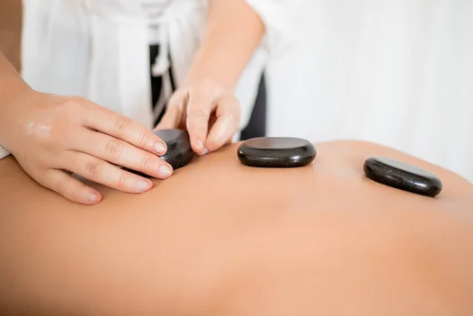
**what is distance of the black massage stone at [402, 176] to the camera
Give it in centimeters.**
Around 57.4 centimeters.

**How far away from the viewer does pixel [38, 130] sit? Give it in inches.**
I'd estimate 23.0 inches.

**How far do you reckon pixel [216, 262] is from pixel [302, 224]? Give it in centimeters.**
Roughly 7.6 centimeters.

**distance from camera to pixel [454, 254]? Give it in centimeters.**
About 49.3 centimeters.

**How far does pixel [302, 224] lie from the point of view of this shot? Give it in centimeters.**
Estimated at 50.9 centimeters.

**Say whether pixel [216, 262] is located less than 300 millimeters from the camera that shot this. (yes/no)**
No.

